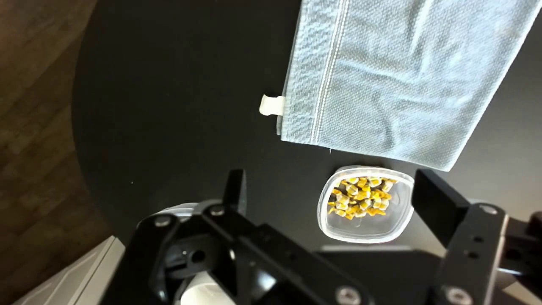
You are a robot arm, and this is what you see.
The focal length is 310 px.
[request] What depth does the camera see the blue-grey towel at column 394, row 76 at? Reply in plain English.
[reply] Relative to the camera, the blue-grey towel at column 394, row 76 sits at a depth of 0.500 m.
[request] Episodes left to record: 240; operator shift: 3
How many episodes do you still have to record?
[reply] 240 episodes
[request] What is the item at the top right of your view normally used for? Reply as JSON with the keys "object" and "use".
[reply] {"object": "towel", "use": "drying or wiping things"}
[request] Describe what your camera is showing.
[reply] A black gripper is over a dark round table holding a light blue cloth with a white tag and a small clear container of yellow, orange and white pieces.
[request] Give the depth of the point at column 490, row 180 relative to the camera. Reply in plain English.
[reply] The depth of the point at column 490, row 180 is 0.603 m.
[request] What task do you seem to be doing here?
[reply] Unclear, perhaps tidying or moving tabletop items
